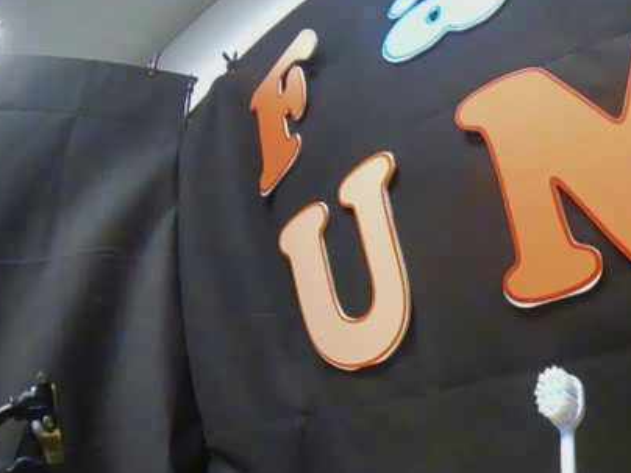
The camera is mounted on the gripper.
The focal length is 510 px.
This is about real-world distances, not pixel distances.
Input: How far off is the spot at (x=463, y=149) from the spot at (x=358, y=355)? A rough figure will do.
Output: About 39 centimetres.
Input: What's the straight distance from the spot at (x=569, y=46) over to the spot at (x=374, y=13)? A rough figure will do.
Output: About 46 centimetres.
Input: How much extra distance from the camera does the spot at (x=463, y=149) have compared with the spot at (x=608, y=156)? A rough figure will do.
Output: About 17 centimetres.
